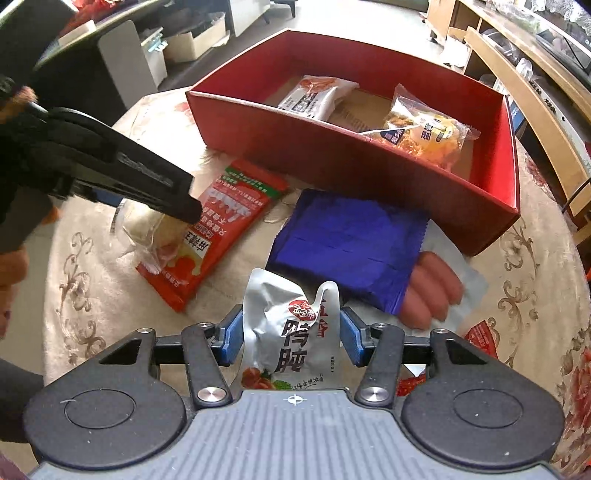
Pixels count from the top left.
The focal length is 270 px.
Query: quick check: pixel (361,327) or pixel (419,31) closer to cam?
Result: pixel (361,327)
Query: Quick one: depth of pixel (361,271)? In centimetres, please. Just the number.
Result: 16.4
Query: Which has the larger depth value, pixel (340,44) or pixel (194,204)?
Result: pixel (340,44)
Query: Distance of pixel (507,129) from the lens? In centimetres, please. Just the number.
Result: 17.4
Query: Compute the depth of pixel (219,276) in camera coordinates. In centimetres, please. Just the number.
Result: 19.8
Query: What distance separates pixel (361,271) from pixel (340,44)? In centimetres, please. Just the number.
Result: 26.8
